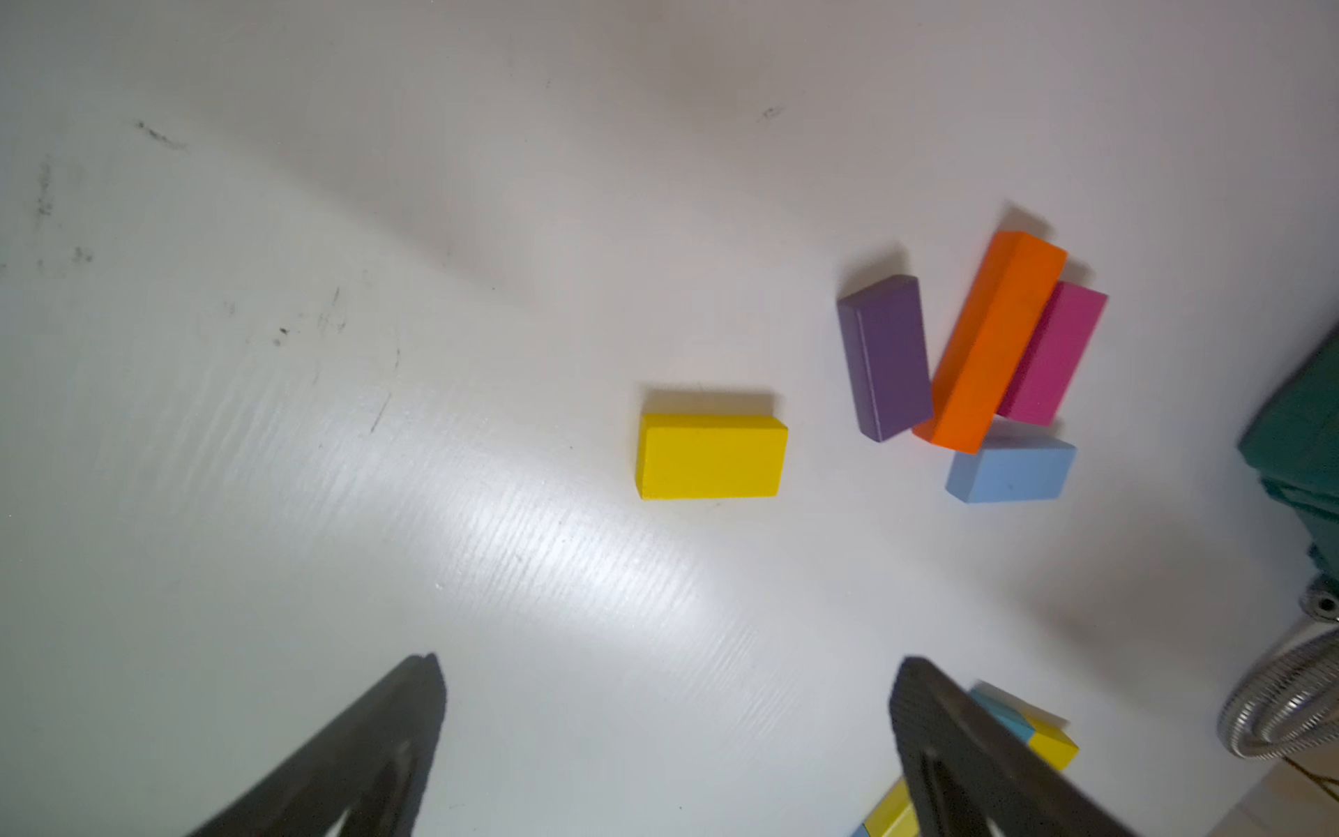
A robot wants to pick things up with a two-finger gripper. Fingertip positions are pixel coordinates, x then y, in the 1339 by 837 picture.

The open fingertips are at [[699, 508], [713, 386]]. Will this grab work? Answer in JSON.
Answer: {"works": true}

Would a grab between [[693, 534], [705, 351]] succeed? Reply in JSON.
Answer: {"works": true}

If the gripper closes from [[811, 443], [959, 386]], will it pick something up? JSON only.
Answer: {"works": false, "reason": "blocked"}

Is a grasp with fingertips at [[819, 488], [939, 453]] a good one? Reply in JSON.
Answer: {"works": false, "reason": "misses"}

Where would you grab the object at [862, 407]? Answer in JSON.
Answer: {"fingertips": [[827, 381], [932, 334]]}

